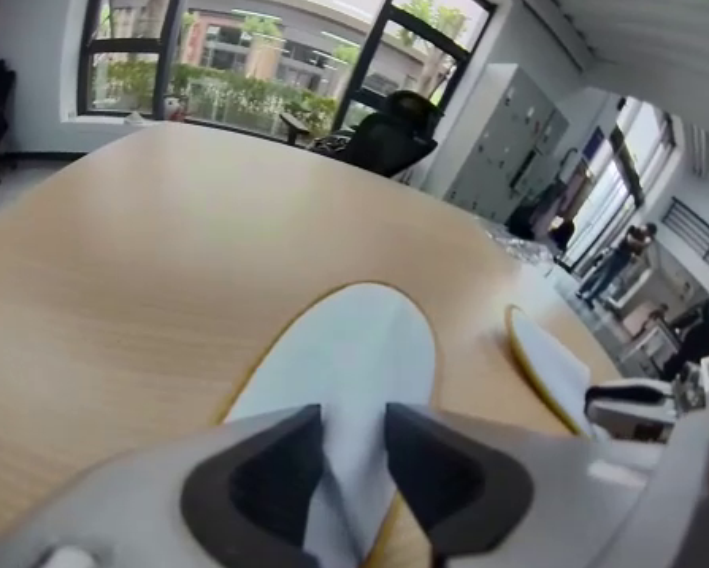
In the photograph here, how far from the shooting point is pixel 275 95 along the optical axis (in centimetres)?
177.8

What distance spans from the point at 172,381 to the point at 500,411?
20.9cm

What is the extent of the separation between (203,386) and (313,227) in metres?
0.184

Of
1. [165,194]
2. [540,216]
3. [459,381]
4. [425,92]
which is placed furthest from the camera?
[540,216]

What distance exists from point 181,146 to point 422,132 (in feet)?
3.173

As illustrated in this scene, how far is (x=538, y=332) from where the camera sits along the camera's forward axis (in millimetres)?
209

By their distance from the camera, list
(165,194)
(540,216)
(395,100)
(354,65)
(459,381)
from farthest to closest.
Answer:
(540,216), (354,65), (395,100), (165,194), (459,381)

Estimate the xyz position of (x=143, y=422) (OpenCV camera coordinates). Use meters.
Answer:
(-0.086, 0.057, 0.068)

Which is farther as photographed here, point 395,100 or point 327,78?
point 327,78

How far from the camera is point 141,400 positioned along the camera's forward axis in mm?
74

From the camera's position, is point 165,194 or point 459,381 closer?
point 459,381

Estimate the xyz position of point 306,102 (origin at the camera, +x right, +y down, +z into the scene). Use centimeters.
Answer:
(-43.2, -171.3, 188.3)

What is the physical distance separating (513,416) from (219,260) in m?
0.249

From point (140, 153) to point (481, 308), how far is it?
49.6 cm

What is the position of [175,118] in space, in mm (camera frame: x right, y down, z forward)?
(-1474, -1392, 1430)

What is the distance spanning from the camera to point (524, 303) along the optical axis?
0.328 meters

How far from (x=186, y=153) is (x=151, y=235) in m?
0.241

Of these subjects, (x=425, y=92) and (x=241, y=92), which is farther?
(x=425, y=92)

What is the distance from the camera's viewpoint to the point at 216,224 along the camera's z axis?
18.0 cm

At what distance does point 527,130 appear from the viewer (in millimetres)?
1575

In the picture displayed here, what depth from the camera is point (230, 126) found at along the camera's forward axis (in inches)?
72.89

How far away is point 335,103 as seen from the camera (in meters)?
1.936

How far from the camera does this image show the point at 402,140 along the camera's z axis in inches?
36.78
